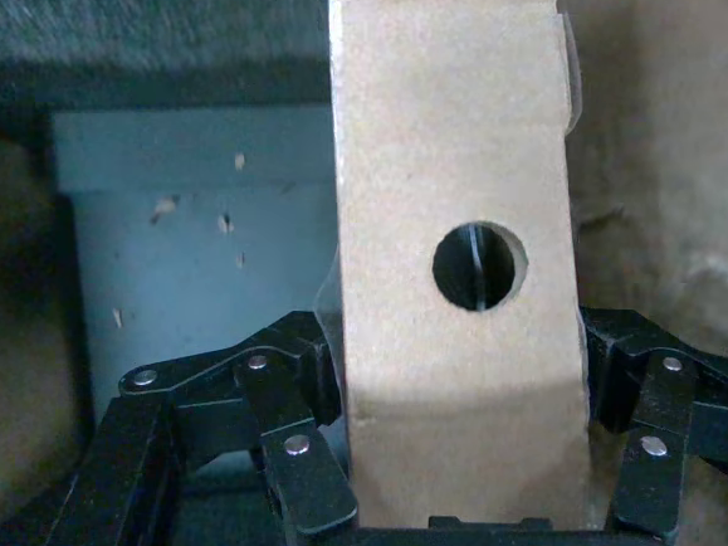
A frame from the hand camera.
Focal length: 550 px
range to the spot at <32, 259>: 0.31 meters.
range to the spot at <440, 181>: 0.11 meters.
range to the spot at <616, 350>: 0.11 meters.
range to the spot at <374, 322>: 0.11 meters.
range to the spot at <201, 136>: 0.28 meters.
